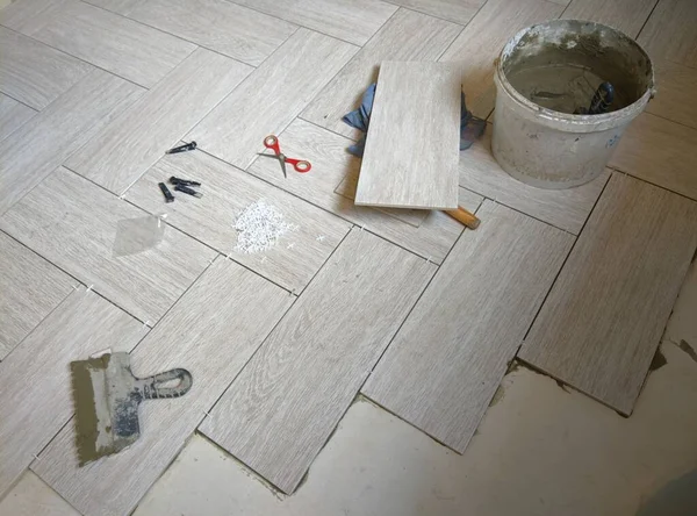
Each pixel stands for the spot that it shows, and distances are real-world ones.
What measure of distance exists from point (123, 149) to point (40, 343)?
1.92 ft

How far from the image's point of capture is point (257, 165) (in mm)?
1444

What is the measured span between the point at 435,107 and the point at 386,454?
88 cm

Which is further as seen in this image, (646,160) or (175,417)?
(646,160)

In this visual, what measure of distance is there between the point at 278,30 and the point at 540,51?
0.85 meters

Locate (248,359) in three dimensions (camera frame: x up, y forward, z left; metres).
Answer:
(-0.22, 1.16, 0.22)

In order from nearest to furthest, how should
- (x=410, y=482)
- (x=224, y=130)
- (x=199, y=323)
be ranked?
(x=410, y=482), (x=199, y=323), (x=224, y=130)

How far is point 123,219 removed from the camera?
1.38m

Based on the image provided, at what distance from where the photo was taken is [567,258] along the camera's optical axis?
1238mm

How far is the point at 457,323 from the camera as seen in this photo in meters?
1.17

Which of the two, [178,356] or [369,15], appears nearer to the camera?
[178,356]

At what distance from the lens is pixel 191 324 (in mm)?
1210

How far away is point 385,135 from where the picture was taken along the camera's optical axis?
1.38 m

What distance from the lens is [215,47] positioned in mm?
1728

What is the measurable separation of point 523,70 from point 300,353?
0.89 meters

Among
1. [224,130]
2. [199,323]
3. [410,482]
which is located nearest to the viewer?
[410,482]

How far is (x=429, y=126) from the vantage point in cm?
139

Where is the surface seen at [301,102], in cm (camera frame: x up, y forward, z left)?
(45, 157, 14)

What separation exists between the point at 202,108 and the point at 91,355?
774mm

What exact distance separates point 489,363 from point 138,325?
0.77m

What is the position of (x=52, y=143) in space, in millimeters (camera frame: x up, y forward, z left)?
(328, 1548, 848)

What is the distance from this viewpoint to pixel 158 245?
1327mm
